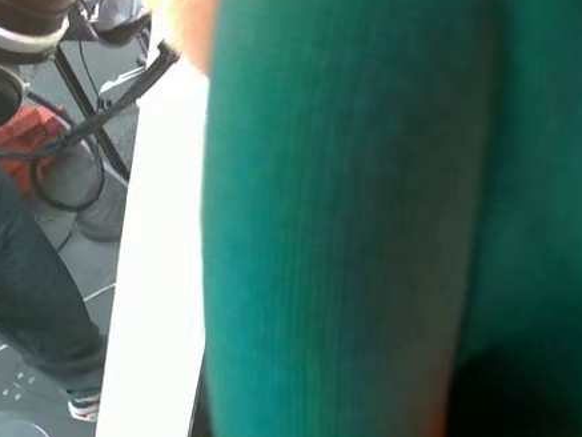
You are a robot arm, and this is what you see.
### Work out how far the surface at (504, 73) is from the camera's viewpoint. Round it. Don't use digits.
Five centimetres

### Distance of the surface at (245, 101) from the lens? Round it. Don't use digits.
Five centimetres

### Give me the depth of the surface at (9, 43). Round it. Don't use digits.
Twenty-six centimetres

